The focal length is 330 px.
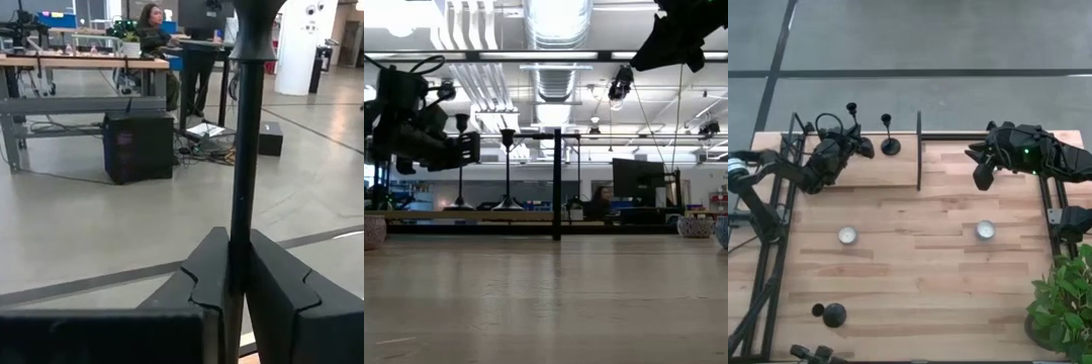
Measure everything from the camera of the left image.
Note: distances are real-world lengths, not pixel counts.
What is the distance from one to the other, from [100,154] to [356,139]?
252.1cm

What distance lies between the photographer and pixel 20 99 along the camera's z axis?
7.098ft

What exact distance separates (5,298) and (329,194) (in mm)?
1950

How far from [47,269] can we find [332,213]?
1.608m

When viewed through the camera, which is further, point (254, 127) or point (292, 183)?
point (292, 183)

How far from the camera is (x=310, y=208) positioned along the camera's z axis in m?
2.003

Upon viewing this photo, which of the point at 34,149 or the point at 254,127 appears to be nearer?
the point at 254,127

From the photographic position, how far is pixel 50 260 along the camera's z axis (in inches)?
62.26

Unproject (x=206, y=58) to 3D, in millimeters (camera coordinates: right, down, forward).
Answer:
(196, -1005, 2654)

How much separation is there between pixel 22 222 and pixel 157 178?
924mm

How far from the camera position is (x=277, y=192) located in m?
2.200

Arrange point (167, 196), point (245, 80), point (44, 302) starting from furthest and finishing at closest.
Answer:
point (167, 196) → point (44, 302) → point (245, 80)

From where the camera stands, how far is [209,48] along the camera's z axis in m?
2.515

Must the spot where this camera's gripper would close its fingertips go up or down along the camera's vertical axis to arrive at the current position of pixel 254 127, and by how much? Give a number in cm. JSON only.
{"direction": "up", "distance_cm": 3.4}

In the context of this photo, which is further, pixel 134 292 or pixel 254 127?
pixel 134 292

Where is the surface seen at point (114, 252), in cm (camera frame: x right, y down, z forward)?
(-32.9, 34.7, 164.7)

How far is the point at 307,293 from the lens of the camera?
0.203ft

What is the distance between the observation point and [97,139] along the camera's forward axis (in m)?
3.188

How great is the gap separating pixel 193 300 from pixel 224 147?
8.901ft

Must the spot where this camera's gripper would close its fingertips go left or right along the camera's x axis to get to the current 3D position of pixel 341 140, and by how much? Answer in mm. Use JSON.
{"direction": "right", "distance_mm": 1594}

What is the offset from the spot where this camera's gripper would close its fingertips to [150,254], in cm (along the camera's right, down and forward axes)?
(-17.3, 33.7, 152.6)

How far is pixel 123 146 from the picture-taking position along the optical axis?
2.244 meters

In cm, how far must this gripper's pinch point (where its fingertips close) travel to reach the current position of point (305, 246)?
169.2

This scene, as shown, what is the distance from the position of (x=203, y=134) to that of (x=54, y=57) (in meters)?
1.229

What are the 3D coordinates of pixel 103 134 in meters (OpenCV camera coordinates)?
(-0.534, -0.324, 2.304)

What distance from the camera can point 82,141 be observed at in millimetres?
3116

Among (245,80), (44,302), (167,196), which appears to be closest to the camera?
(245,80)
